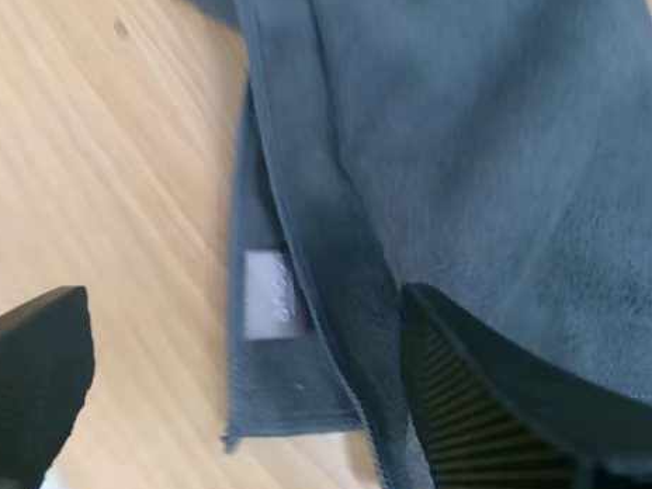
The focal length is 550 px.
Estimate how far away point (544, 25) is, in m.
0.229
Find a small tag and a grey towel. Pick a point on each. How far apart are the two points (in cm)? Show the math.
Small tag: at (276, 314), depth: about 20.1 cm
Grey towel: at (464, 122), depth: about 21.7 cm
Gap in the image plane: about 10.3 cm
Depth gap = 21.7 - 20.1 = 1.6 cm
Distance = sqrt(gap in the image plane^2 + depth gap^2) = sqrt(10.3^2 + 1.6^2) = 10.4 cm
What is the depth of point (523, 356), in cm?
7.8
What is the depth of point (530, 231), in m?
0.207
